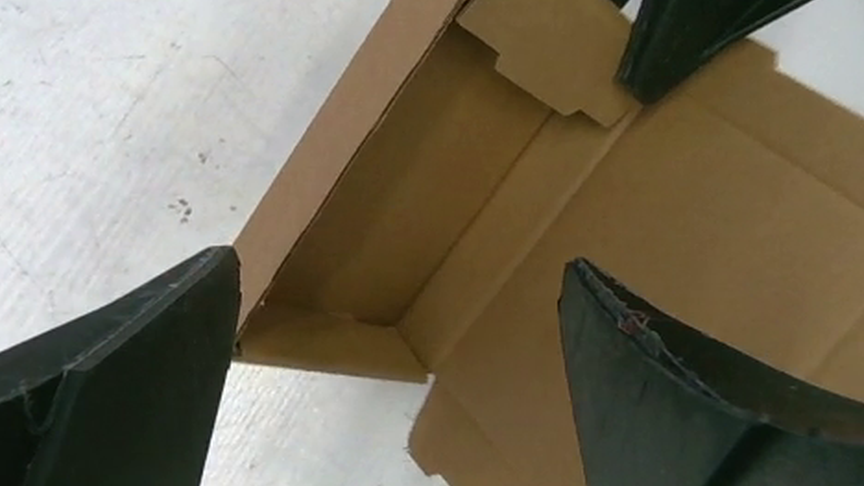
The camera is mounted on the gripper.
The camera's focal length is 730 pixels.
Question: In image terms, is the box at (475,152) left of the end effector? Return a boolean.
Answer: false

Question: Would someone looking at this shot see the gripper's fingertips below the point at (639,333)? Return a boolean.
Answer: false

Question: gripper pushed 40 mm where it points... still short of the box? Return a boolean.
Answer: true

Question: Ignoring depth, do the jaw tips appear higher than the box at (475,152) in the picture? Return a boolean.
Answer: false

